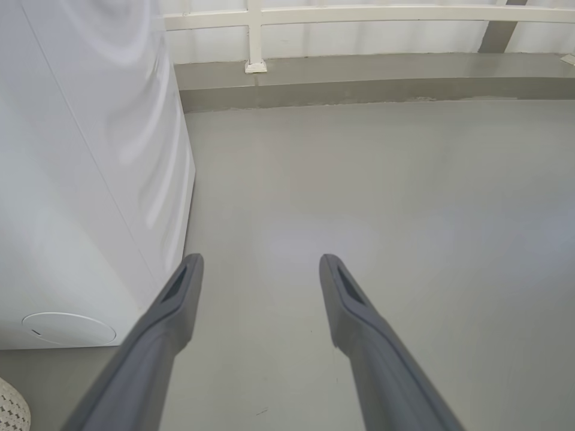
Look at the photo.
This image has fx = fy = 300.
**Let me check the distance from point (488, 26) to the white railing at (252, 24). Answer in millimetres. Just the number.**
823

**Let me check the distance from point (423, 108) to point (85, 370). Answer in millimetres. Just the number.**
1014

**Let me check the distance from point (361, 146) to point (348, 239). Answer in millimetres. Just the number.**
310

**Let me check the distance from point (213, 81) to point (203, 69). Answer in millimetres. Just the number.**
111

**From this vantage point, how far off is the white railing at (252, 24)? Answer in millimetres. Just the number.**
800

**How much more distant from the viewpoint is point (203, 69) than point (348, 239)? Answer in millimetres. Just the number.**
375

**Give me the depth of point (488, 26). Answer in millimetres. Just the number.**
1050

